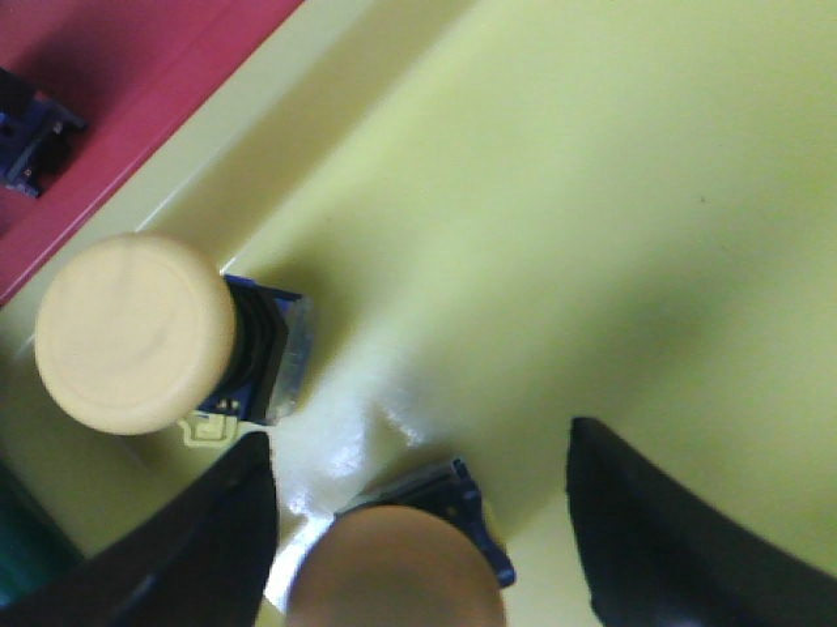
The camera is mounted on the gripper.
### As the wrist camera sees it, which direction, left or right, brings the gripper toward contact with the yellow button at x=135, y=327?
Left.

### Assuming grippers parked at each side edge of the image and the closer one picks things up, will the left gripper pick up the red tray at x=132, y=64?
Yes.

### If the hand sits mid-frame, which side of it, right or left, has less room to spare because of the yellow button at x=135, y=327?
Left.

